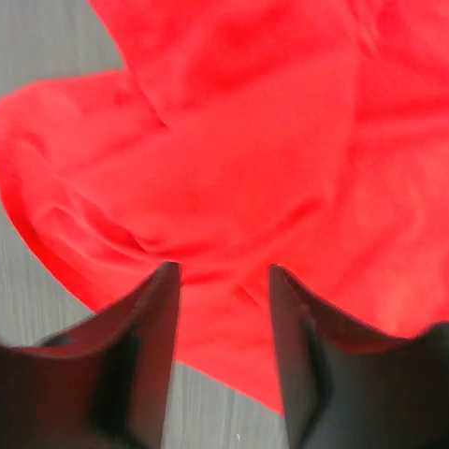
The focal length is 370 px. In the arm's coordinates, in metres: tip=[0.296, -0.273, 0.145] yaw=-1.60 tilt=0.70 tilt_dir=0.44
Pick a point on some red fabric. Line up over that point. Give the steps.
Red fabric: at (338, 140)
Going straight down, the gripper lands at: (284, 212)
Offset right in the image ≈ 0.032 m
Offset up in the image ≈ 0.049 m
Image right, in the arm's axes = (cos(yaw), sin(yaw)) = (cos(-1.60), sin(-1.60)) = (-0.029, -1.000)
Image up, in the arm's axes = (-sin(yaw), cos(yaw)) = (1.000, -0.029)
Move = offset right * image right + offset up * image up = 0.032 * (-0.029, -1.000) + 0.049 * (1.000, -0.029) = (0.048, -0.033) m
Goal = tip + move = (0.296, -0.273) + (0.048, -0.033) = (0.344, -0.306) m
Distance to move = sqrt(0.048^2 + (-0.033)^2) = 0.058 m
Already lined up (within 0.02 m)? 0.058 >= 0.02, so no
